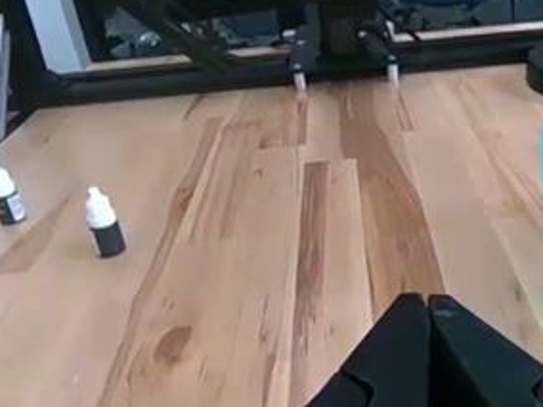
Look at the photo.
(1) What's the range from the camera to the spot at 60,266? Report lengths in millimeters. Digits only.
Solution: 448
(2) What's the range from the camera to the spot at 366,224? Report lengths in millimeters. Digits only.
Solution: 431
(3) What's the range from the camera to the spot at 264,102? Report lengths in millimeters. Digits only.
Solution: 700
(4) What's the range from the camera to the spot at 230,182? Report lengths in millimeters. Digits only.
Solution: 527
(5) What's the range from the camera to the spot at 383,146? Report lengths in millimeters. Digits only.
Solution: 545
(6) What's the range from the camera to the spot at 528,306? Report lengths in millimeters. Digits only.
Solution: 324
